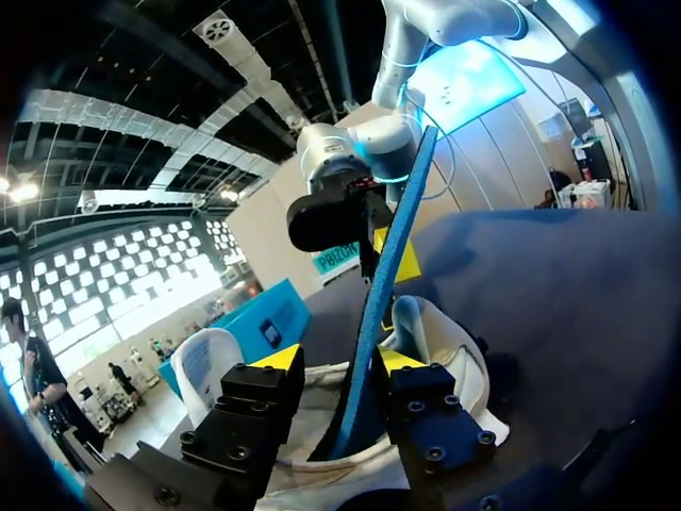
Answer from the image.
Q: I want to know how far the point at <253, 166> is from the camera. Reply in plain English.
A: The depth of the point at <253, 166> is 6.57m.
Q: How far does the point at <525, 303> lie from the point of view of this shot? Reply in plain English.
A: From where the picture was taken, the point at <525, 303> is about 0.19m away.
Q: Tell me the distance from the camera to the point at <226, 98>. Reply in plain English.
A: From the lens, the point at <226, 98> is about 3.80m away.
